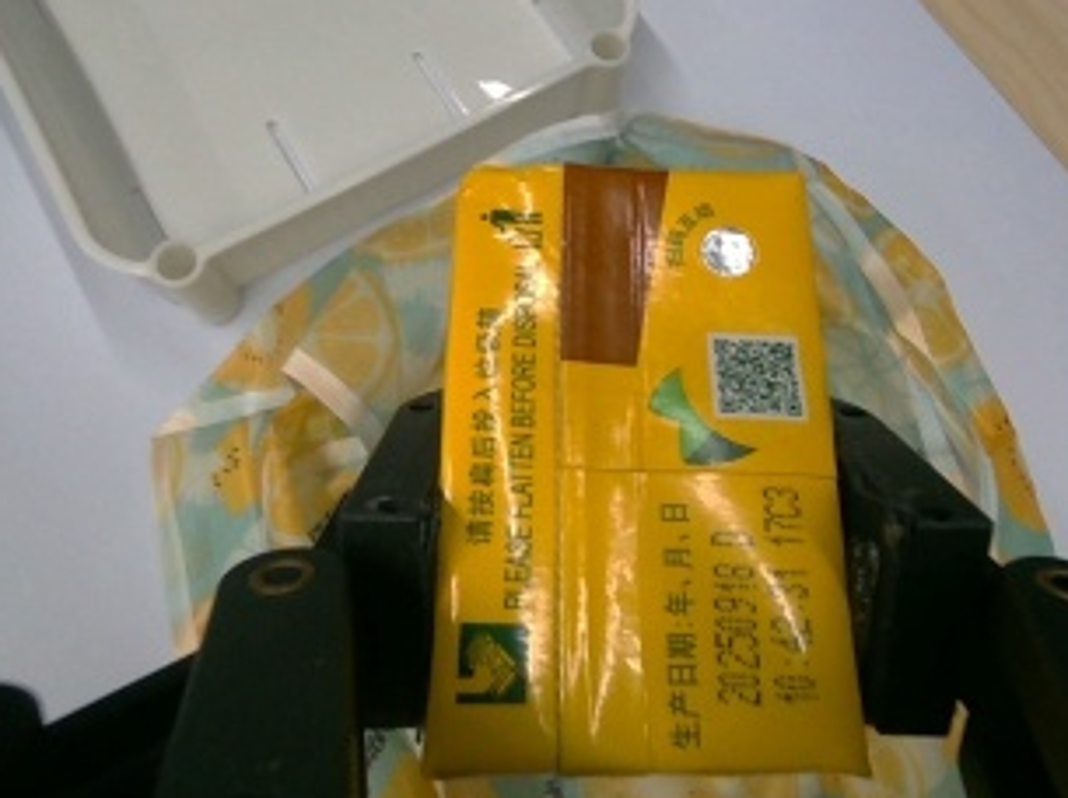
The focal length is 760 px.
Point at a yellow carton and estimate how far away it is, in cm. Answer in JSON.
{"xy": [642, 631], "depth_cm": 7.6}
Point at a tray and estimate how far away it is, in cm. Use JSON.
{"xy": [239, 106], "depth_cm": 29.5}
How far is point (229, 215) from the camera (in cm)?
28.1
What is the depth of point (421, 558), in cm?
7.3
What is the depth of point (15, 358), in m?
0.266
